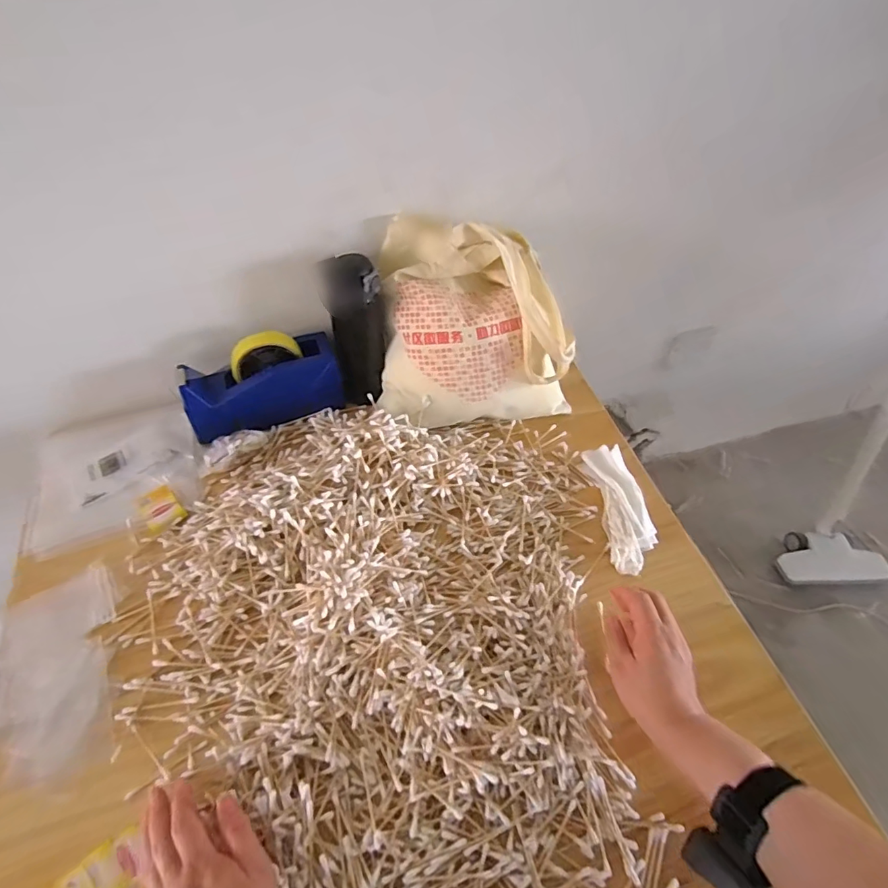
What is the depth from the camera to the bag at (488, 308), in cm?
66.3
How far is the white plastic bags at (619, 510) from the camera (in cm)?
63.1
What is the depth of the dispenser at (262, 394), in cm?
66.8
